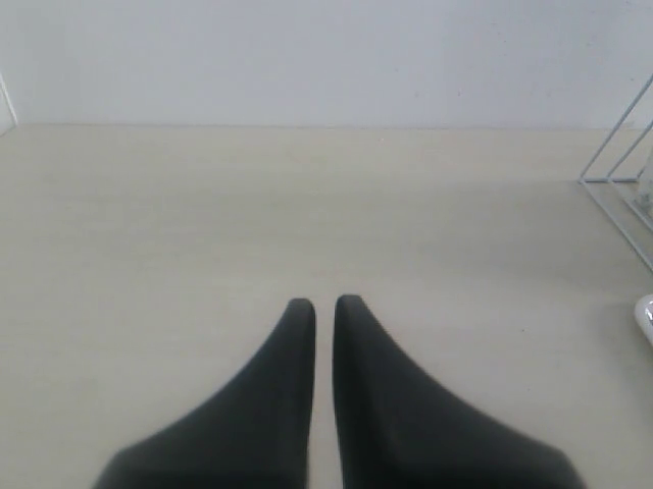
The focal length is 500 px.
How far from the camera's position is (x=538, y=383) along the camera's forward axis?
0.336 metres

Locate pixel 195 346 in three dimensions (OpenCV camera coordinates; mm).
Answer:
(-94, 91, 367)

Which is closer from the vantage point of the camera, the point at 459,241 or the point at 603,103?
the point at 459,241

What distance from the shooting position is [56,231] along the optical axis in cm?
49.1

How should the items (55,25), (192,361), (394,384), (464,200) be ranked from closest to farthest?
(394,384), (192,361), (464,200), (55,25)

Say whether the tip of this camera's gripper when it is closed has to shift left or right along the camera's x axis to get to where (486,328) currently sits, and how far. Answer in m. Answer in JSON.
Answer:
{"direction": "right", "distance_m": 0.119}

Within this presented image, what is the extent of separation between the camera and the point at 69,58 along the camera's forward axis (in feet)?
2.151

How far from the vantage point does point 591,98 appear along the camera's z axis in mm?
654

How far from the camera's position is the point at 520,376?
341 mm

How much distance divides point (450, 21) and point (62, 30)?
479mm

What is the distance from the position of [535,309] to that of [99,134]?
0.574 metres

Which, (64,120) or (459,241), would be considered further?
(64,120)

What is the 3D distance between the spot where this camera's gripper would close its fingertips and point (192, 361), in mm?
264

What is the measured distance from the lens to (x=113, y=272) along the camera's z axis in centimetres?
43.8

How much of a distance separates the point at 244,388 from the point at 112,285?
0.384m

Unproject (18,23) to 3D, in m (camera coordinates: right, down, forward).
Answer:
(-0.383, -0.248, 0.635)

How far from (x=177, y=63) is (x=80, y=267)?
0.319 m

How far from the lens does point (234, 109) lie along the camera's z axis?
2.221 feet

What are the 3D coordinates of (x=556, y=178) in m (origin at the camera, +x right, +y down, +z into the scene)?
(0.261, -0.049, 0.569)

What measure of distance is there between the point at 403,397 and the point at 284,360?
2.3 cm

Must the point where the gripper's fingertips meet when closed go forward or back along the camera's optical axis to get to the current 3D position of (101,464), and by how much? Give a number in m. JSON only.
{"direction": "forward", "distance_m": 0.173}

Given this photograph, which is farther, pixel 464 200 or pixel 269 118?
pixel 269 118

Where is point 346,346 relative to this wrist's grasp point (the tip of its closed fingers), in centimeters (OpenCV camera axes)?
(0.3, -0.7, -2.0)

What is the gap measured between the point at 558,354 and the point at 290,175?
0.336 metres

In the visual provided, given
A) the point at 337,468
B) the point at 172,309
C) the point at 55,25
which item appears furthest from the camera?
the point at 55,25

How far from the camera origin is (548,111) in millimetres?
667

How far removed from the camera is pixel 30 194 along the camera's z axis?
0.551 m
